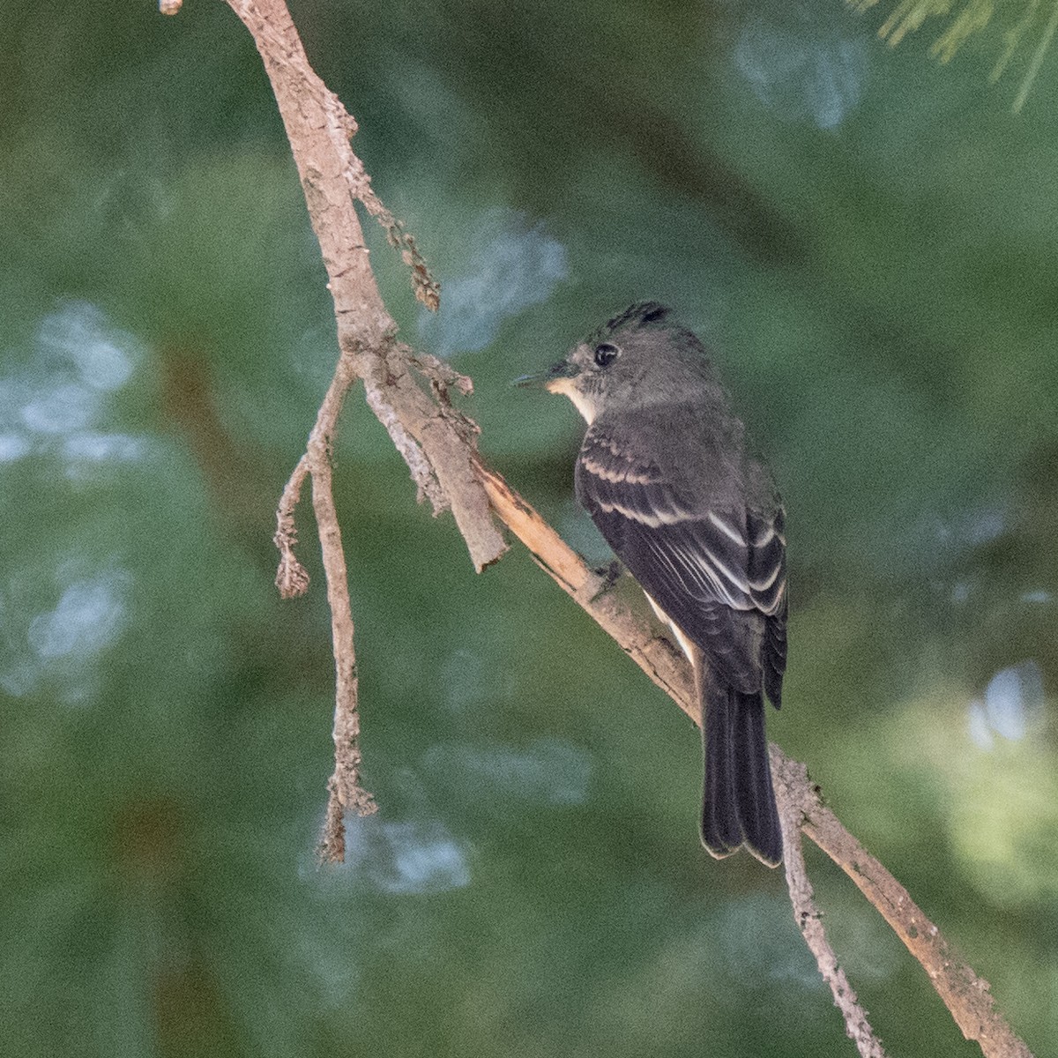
(1) What's the depth of the gray bird in this frame?
(A) 5.9 centimeters
(B) 23.7 centimeters
(C) 11.8 centimeters
(D) 47.4 centimeters
Solution: (D)
